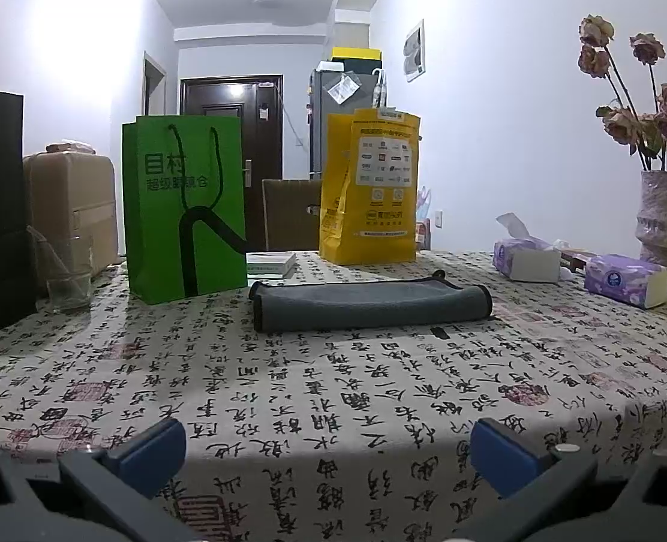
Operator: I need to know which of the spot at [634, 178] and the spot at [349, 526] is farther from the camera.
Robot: Looks like the spot at [634, 178].
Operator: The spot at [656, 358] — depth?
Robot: That's 407 millimetres.
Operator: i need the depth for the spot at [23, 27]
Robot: 2361 millimetres from the camera.
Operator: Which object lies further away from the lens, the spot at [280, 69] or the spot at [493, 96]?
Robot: The spot at [280, 69] is the more distant one.
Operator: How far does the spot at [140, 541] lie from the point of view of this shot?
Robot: Estimated at 56 millimetres.
